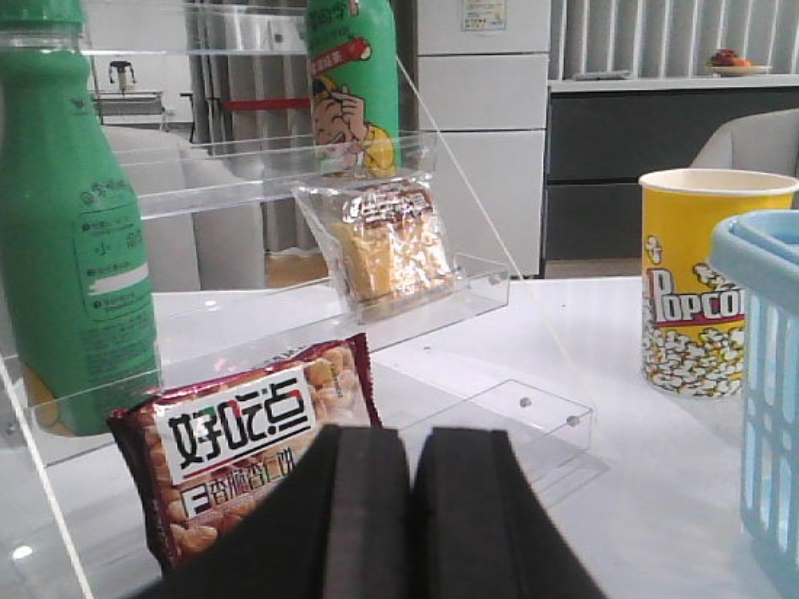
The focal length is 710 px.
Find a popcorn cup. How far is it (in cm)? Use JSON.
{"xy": [693, 308], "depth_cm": 57.6}
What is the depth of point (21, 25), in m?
0.303
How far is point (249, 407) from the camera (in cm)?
35.2
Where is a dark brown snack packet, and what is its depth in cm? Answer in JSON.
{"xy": [212, 444], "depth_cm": 33.8}
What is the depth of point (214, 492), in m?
0.337
